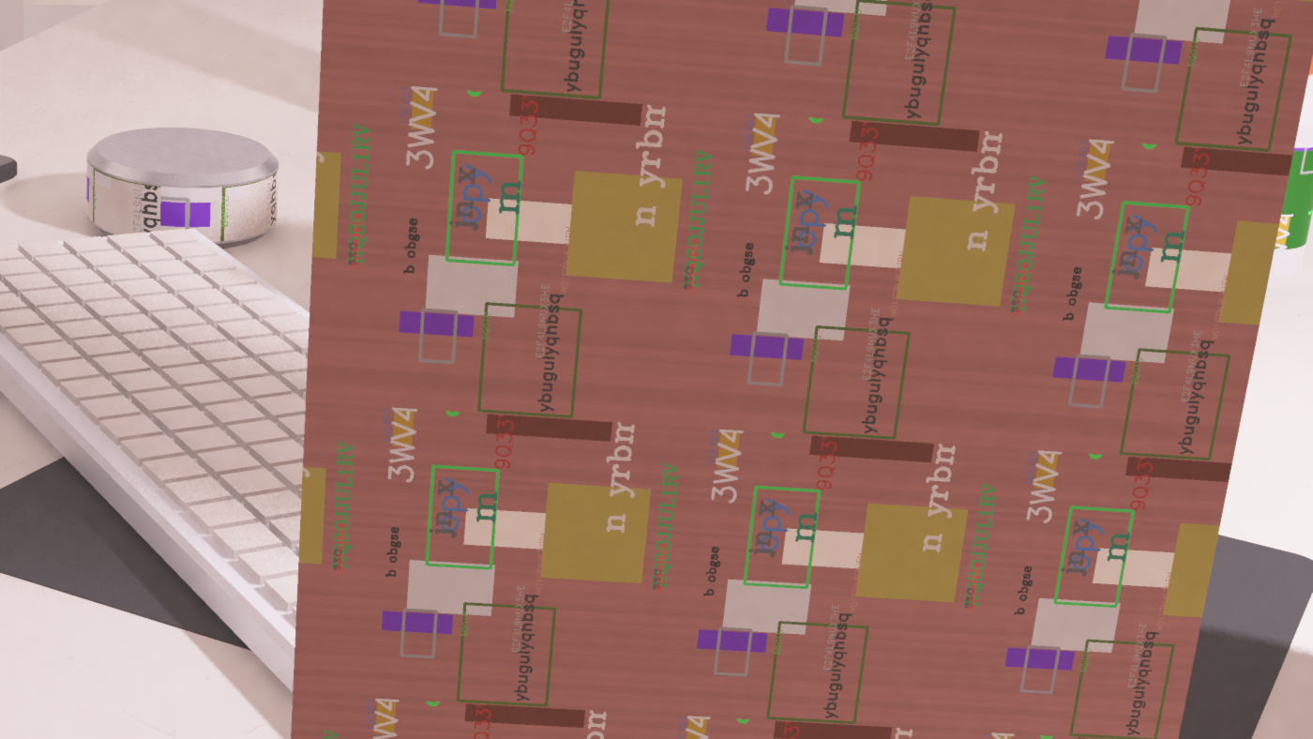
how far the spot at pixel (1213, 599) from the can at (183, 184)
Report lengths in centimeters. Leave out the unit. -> 48.1
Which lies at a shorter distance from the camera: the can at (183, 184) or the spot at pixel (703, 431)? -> spot at pixel (703, 431)
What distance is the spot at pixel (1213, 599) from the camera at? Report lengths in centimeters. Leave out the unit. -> 77.6
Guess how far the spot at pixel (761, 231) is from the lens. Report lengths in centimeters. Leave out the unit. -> 46.2
